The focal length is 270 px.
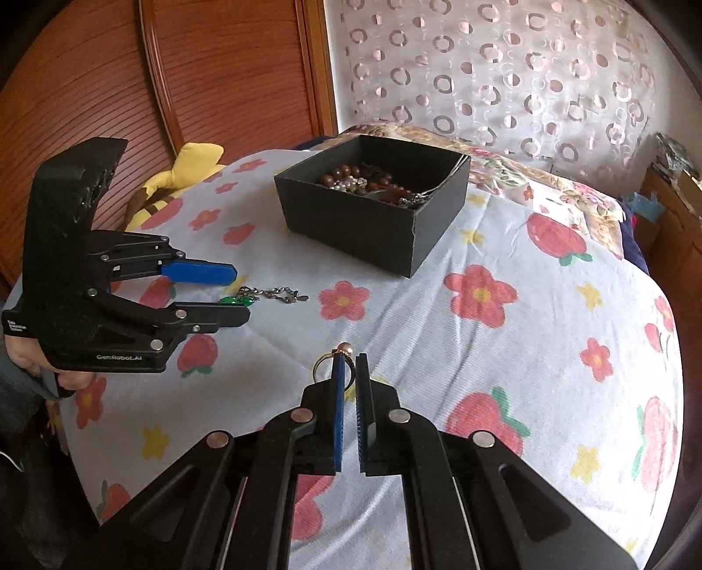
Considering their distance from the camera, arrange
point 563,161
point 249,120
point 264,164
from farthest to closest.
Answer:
point 563,161 → point 249,120 → point 264,164

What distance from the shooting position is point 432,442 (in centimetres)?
6.1

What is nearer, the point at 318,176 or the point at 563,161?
the point at 318,176

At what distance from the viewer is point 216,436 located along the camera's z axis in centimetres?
6.0

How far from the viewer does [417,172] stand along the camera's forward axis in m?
0.24

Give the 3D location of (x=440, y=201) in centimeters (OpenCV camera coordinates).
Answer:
(6.4, -6.6, 17.6)

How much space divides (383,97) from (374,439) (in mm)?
2232

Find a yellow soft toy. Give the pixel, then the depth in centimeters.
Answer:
[184,176], 54.6 centimeters

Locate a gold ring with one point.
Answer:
(323,364)

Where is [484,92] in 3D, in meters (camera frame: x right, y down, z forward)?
(0.894, -1.352, 1.244)

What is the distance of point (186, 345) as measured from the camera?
169 millimetres

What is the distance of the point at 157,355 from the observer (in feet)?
0.34

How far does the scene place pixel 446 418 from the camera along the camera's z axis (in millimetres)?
126

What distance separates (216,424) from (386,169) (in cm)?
27.3

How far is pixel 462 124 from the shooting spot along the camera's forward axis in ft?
4.97

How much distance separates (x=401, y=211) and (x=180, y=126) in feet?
2.87

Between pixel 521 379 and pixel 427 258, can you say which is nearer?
pixel 521 379

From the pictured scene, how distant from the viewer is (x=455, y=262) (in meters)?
0.20

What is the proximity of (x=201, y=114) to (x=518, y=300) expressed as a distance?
98.4 cm
